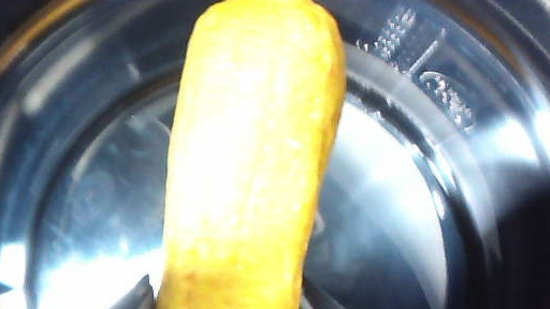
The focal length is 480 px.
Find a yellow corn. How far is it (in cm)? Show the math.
Pixel: (244, 204)
Edges: (165, 209), (309, 236)
Apparent span = √((309 - 165)² + (236 - 209)²) = 147 px
Real span ≈ 3.3 cm
Depth = focal length × real span / apparent span = 480 × 3.3 / 147 = 10.8 cm
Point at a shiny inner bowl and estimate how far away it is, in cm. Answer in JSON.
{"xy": [49, 256], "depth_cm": 17.9}
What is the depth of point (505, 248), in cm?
16.3
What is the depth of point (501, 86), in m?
0.145
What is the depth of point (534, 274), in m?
0.155
